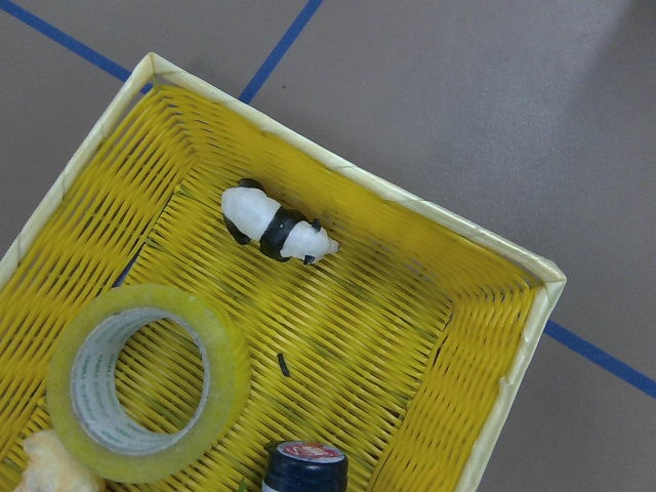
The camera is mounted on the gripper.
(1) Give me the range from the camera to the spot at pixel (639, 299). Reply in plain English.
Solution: Relative to the camera, the spot at pixel (639, 299) sits at a depth of 32.1 cm.
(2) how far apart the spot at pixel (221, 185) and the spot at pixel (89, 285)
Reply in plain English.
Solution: The distance from the spot at pixel (221, 185) to the spot at pixel (89, 285) is 11.3 cm.
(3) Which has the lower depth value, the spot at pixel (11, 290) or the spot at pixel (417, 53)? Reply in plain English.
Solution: Between the spot at pixel (11, 290) and the spot at pixel (417, 53), the one closer to the camera is the spot at pixel (11, 290).
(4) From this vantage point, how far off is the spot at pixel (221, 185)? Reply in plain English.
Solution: The distance between the lens and the spot at pixel (221, 185) is 34.6 cm.
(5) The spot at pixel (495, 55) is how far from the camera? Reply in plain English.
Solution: Seen from the camera, the spot at pixel (495, 55) lies at a depth of 36.4 cm.
